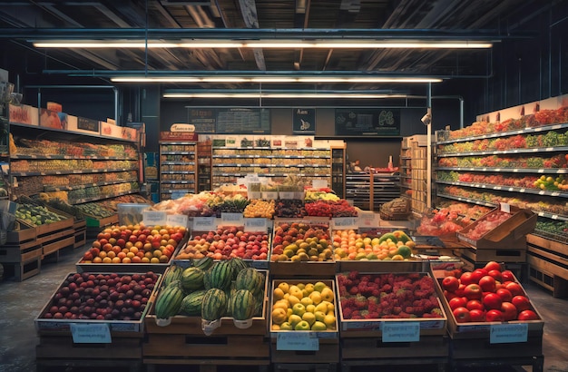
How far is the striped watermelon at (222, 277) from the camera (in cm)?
334.8
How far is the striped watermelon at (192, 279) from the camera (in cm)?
336.4
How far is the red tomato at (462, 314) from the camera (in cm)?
309.6
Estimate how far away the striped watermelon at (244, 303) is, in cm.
304.3
